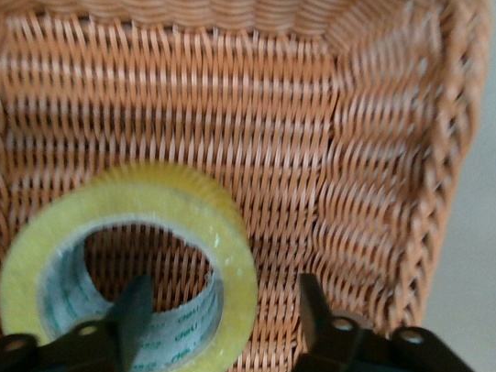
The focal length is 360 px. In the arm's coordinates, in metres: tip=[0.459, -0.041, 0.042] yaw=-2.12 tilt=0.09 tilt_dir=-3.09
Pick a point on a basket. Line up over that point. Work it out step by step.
Basket: at (310, 71)
Spot straight below the gripper: (224, 289)
Error right in the image ≈ 0.046 m
Error up in the image ≈ 0.100 m
Image right, in the arm's axes = (cos(yaw), sin(yaw)) = (cos(-2.12), sin(-2.12)) = (-0.522, -0.853)
Image up, in the arm's axes = (-sin(yaw), cos(yaw)) = (0.853, -0.522)
Move = error right · image right + error up · image up = 0.046 · (-0.522, -0.853) + 0.100 · (0.853, -0.522) = (0.061, -0.091) m
New position = tip + move = (0.459, -0.041) + (0.061, -0.091) = (0.520, -0.132) m
Length of the move = √(0.061² + (-0.091)²) = 0.110 m
Lined up already (within 0.02 m)? 0.110 ≥ 0.02, so no
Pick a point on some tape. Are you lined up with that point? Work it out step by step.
Tape: at (195, 339)
Spot straight below the gripper: (224, 289)
Error right in the image ≈ -0.015 m
Error up in the image ≈ -0.029 m
Image right, in the arm's axes = (cos(yaw), sin(yaw)) = (cos(-2.12), sin(-2.12)) = (-0.522, -0.853)
Image up, in the arm's axes = (-sin(yaw), cos(yaw)) = (0.853, -0.522)
Move = error right · image right + error up · image up = -0.015 · (-0.522, -0.853) + (-0.029) · (0.853, -0.522) = (-0.017, 0.028) m
New position = tip + move = (0.459, -0.041) + (-0.017, 0.028) = (0.442, -0.013) m
Length of the move = √((-0.017)² + 0.028²) = 0.033 m
Lined up (within 0.02 m)? 0.033 ≥ 0.02, so no
